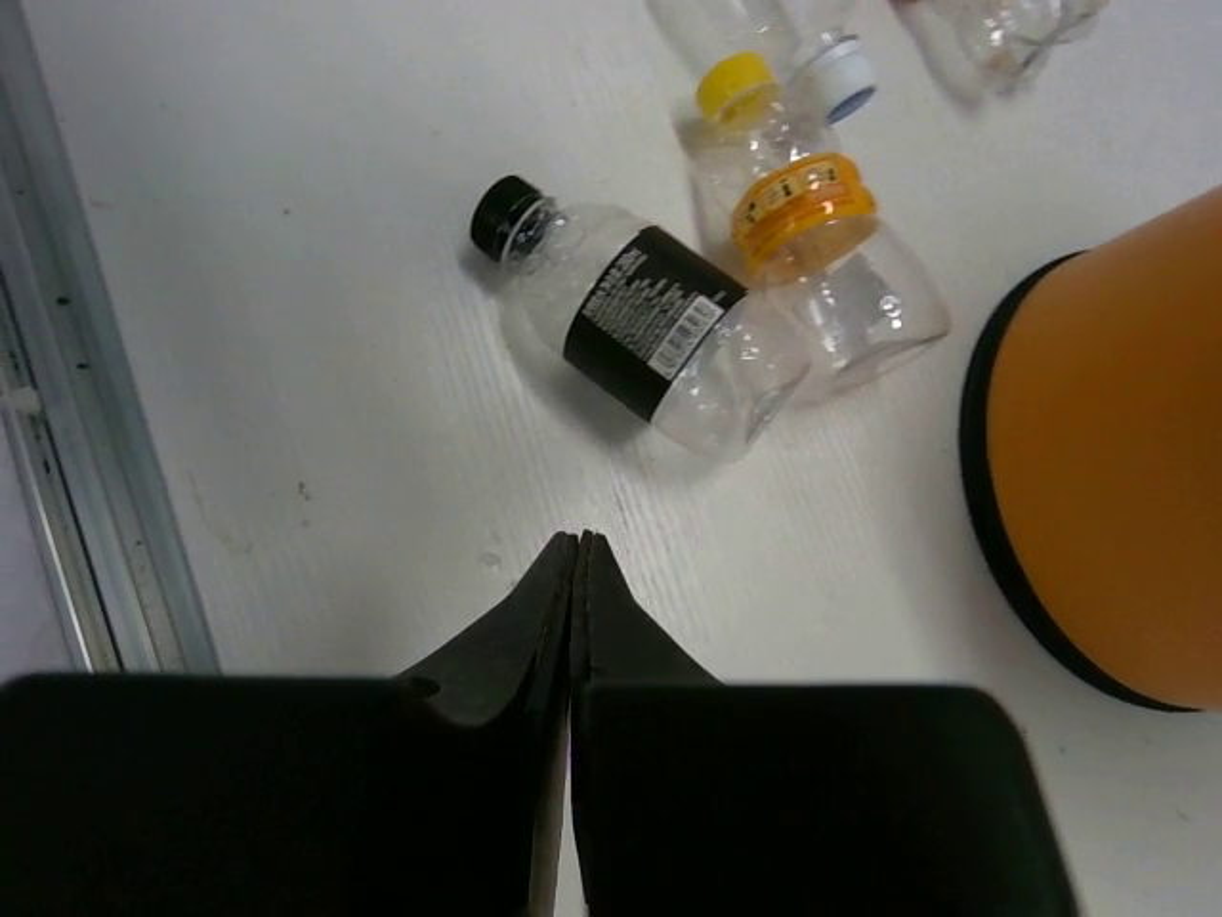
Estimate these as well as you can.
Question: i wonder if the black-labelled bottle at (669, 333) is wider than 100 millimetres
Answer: nope

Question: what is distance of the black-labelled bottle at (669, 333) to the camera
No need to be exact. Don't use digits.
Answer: two hundred fifty-one millimetres

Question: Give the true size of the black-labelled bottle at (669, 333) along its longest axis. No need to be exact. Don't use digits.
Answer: one hundred thirty-four millimetres

